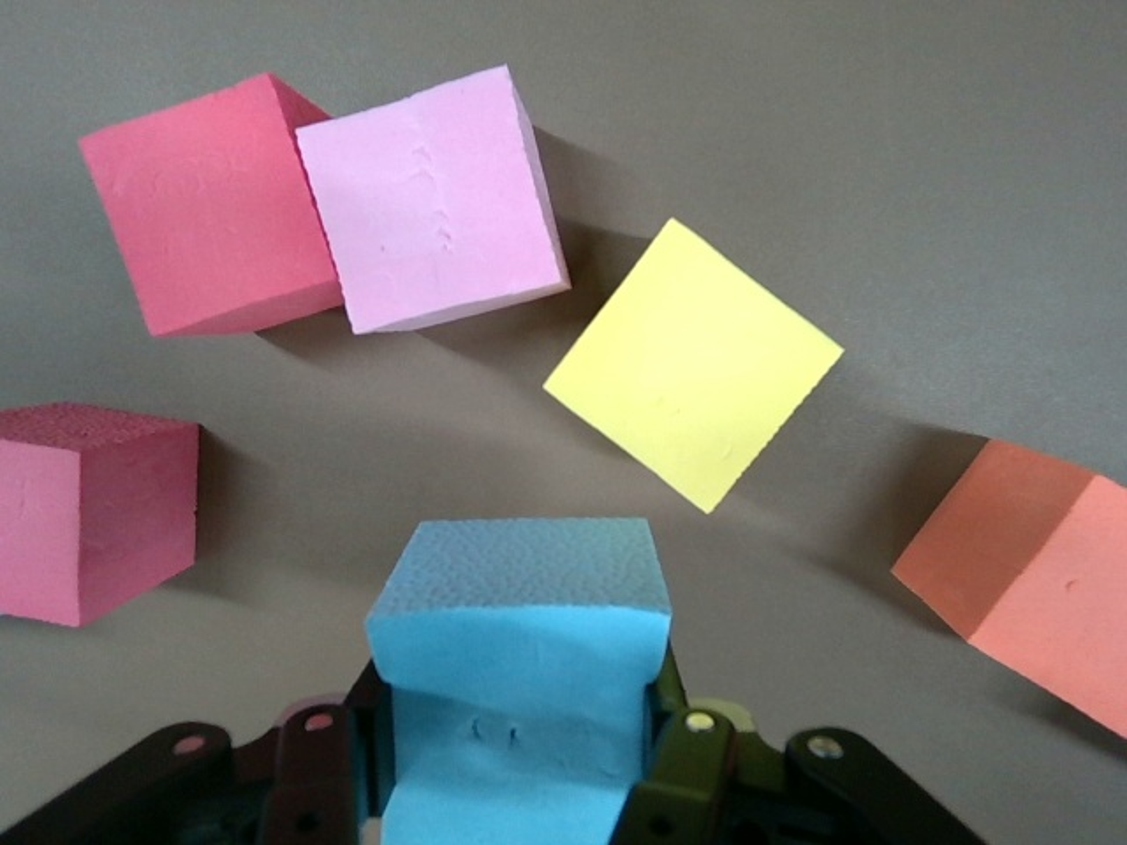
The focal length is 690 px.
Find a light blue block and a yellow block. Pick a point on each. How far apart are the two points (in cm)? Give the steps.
Light blue block: pixel (518, 632), depth ≈ 12.6 cm
Yellow block: pixel (691, 368), depth ≈ 19.3 cm
Gap in the image plane ≈ 7.0 cm
Depth gap = 19.3 − 12.6 = 6.7 cm
Total distance = √(gap in the image plane² + depth gap²) = √(7.0² + 6.7²) = 9.7 cm
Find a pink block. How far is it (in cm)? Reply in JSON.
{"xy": [95, 479], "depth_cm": 21.9}
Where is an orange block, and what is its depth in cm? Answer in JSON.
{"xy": [1018, 558], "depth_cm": 20.2}
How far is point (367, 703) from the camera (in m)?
0.12
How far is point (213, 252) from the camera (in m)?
0.20
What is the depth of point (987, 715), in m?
0.27
